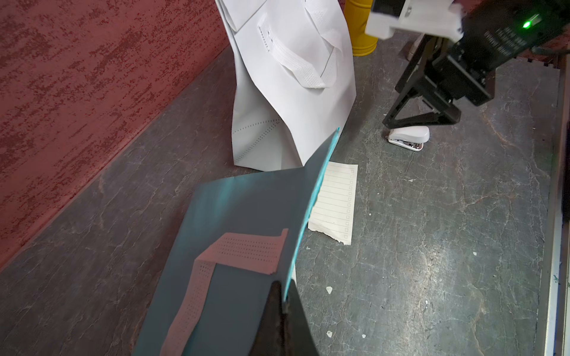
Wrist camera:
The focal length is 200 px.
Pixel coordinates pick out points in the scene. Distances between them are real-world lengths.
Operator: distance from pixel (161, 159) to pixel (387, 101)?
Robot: 480 mm.
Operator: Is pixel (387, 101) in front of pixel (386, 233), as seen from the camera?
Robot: No.
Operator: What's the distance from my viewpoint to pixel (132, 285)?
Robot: 309 mm.
